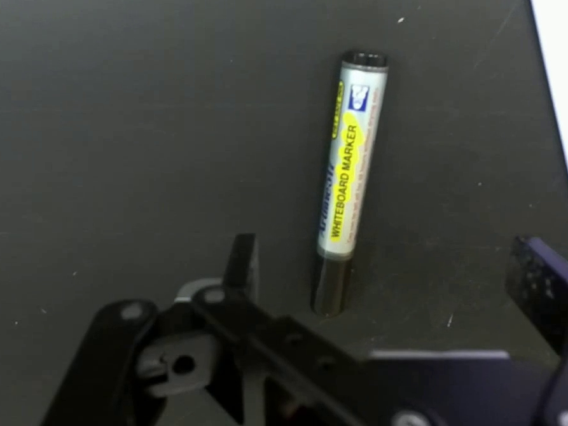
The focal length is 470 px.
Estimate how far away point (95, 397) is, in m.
0.082
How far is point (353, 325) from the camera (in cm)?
25.5
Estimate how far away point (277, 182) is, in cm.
22.0
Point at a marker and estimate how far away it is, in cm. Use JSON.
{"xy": [362, 78], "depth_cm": 18.2}
